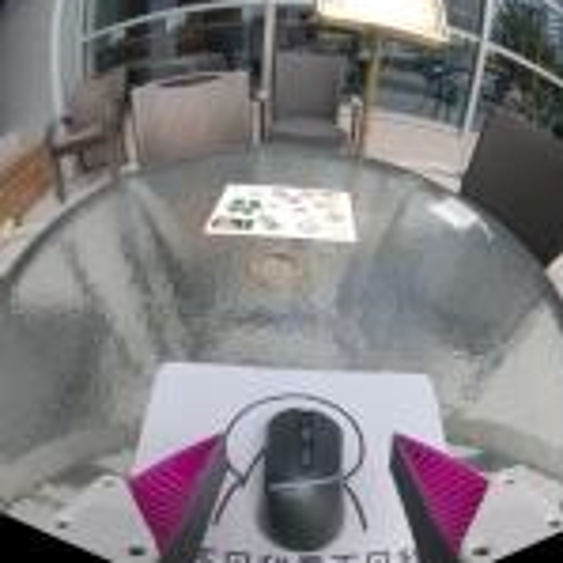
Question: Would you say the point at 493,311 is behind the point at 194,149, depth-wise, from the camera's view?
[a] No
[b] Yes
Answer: a

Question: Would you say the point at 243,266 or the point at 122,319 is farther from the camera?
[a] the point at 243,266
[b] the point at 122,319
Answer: a

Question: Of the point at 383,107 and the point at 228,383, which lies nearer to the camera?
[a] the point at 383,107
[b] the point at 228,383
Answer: b

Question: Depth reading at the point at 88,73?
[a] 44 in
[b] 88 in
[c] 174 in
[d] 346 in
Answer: b

